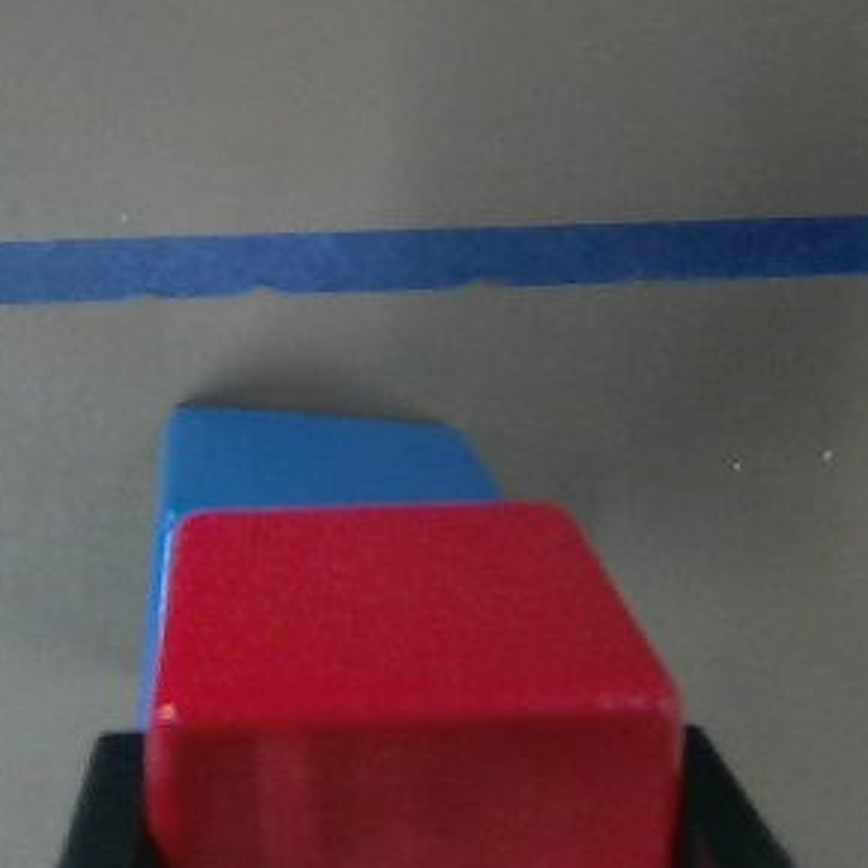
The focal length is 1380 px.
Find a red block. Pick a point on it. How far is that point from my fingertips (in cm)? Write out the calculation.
Where the fingertips would meet: pixel (400, 813), depth: about 16.0 cm
Red block: pixel (413, 753), depth: about 12.5 cm
Ahead = object depth - fingertip depth = 12.5 - 16.0 = -3.5 cm
Right of the fingertips: about -0.1 cm
Down from the fingertips: about -1.8 cm
Straight-line distance = sqrt(ahead^2 + right^2 + down^2) = sqrt((-3.5)^2 + (-0.1)^2 + (-1.8)^2) = 3.9 cm
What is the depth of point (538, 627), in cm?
13.9
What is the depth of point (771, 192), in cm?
22.3
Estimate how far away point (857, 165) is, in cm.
22.3
